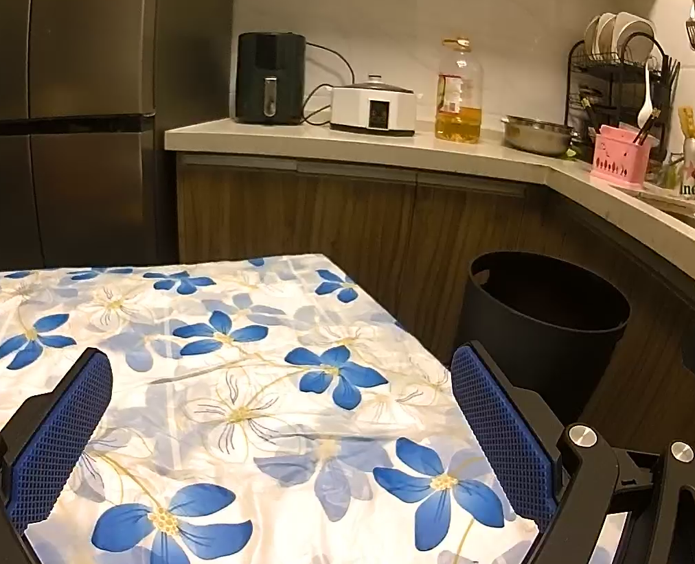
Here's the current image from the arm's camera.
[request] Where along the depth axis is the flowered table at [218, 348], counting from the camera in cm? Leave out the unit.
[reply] 40.4
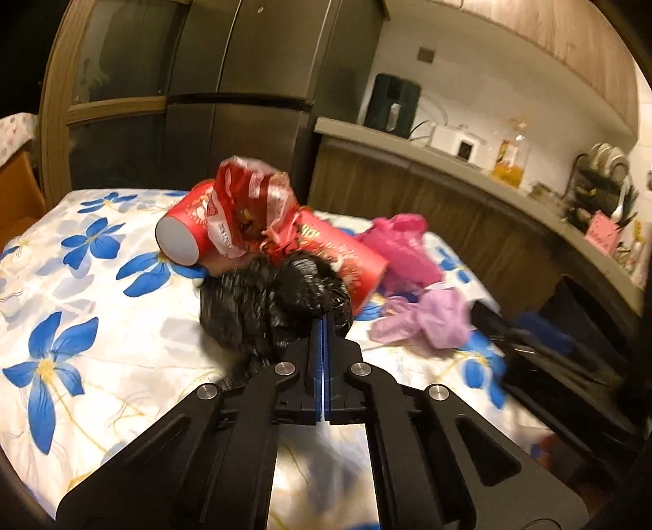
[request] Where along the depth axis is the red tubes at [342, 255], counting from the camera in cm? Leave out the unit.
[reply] 17.8
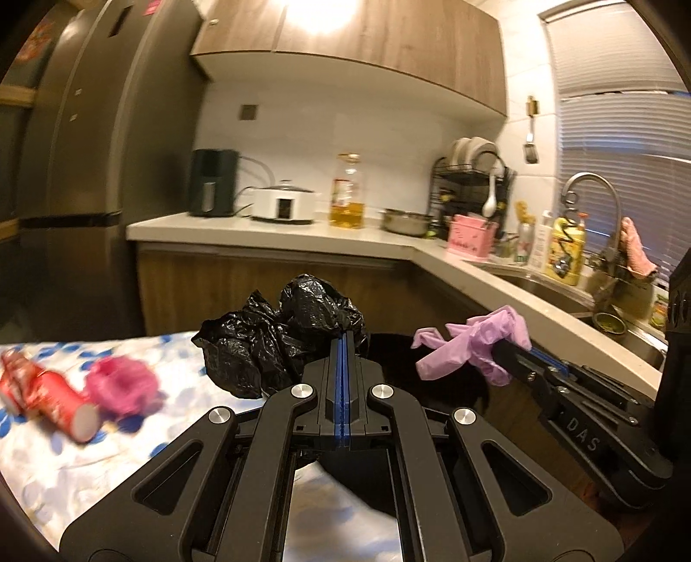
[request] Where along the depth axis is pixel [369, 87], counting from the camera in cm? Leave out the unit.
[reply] 106.0
